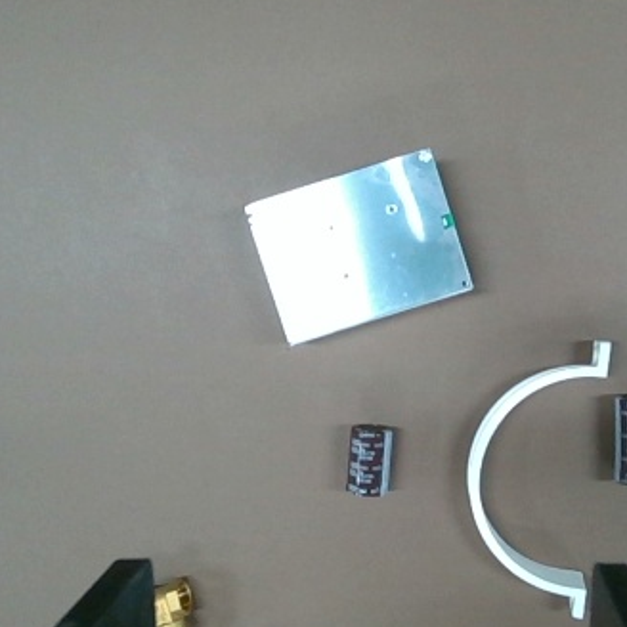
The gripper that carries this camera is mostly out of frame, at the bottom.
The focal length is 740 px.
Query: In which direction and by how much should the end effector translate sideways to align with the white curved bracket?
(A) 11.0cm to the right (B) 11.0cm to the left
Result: A
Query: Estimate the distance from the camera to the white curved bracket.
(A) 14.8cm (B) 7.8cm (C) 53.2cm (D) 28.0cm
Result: C
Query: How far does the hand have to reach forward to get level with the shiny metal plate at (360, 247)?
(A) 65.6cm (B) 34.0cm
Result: B
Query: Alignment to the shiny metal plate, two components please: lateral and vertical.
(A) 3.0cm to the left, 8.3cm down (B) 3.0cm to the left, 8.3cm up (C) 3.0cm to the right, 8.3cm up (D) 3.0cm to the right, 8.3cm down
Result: B
